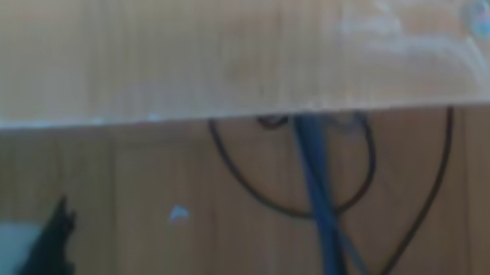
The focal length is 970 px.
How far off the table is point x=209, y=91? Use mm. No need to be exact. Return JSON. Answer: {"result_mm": 0}
